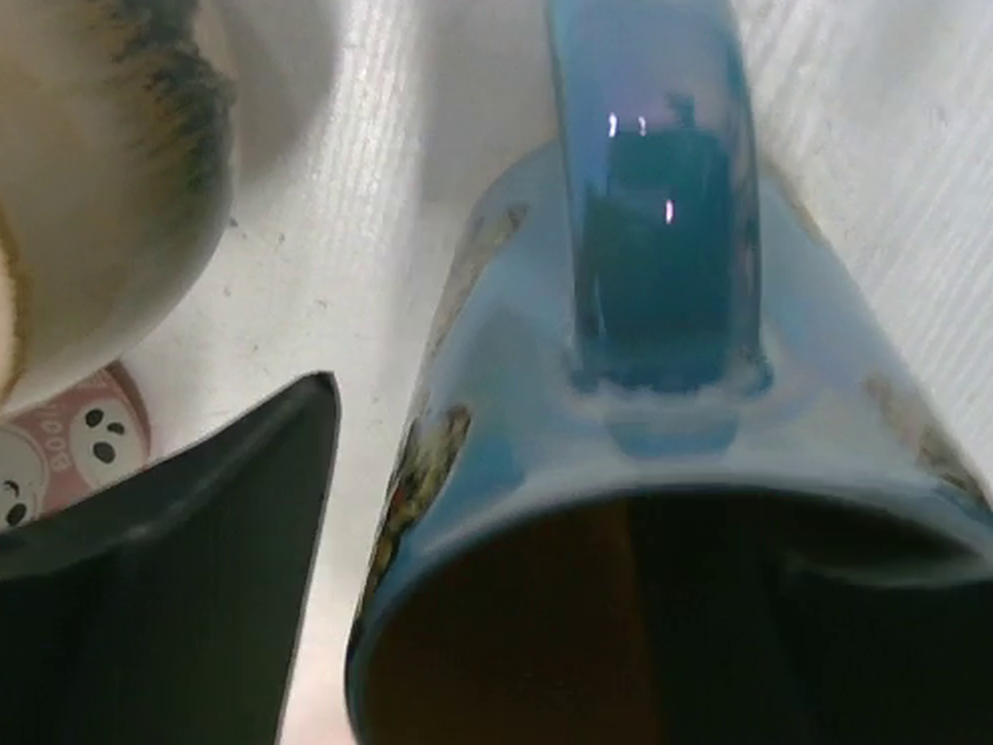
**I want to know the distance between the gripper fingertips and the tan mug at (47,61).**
8.7 cm.

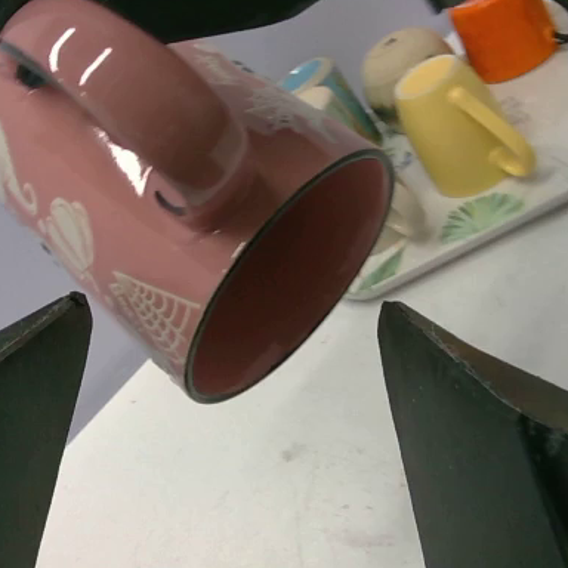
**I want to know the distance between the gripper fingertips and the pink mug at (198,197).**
4.3 cm.

